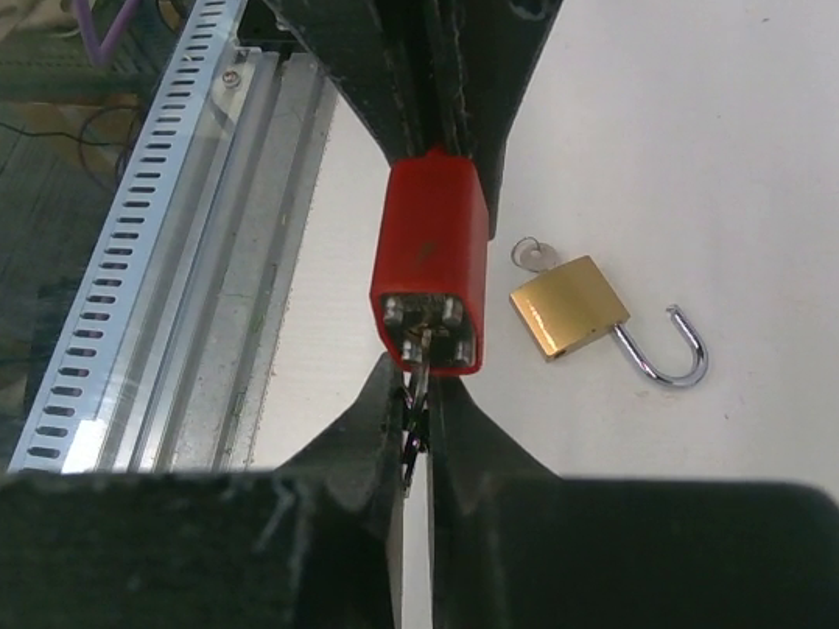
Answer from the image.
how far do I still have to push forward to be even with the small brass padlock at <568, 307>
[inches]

About 4.3 inches

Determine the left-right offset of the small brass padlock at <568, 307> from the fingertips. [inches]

Right: 2.9 inches

